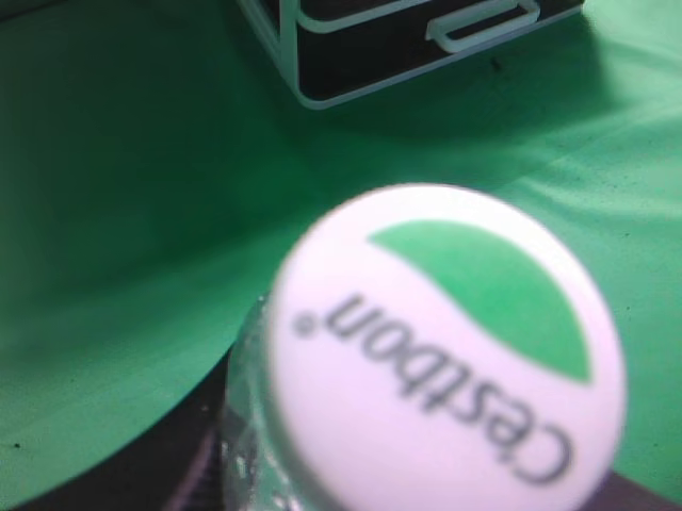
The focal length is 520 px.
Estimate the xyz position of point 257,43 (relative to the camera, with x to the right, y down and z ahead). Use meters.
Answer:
(-0.083, -0.193, 0.520)

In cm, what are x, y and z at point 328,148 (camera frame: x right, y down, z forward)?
(-1.1, -8.1, 47.1)

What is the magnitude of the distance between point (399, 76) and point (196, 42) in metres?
0.200

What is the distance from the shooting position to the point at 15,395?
367 millimetres

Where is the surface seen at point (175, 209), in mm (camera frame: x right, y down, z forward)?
(-137, -24, 436)

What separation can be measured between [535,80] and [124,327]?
0.435m

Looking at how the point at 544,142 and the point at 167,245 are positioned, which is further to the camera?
the point at 544,142

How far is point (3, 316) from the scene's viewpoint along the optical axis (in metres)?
0.389

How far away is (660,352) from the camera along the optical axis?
40.9 centimetres

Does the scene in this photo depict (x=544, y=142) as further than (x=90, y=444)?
Yes

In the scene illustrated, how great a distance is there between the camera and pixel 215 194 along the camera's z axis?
1.459 ft

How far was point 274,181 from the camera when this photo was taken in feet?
1.488

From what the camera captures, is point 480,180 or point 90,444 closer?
point 90,444

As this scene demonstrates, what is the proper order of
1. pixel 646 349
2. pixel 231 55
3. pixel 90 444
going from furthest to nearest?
pixel 231 55 → pixel 646 349 → pixel 90 444

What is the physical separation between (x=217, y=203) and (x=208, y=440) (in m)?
0.378

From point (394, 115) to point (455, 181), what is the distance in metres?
0.087

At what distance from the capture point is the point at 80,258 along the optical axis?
0.412 m

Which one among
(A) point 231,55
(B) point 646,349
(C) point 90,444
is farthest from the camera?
(A) point 231,55

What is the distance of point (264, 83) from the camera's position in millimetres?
499

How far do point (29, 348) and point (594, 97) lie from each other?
534mm

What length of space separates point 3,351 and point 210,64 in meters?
0.302

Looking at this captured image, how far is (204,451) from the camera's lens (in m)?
0.075

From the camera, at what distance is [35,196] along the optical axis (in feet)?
1.419
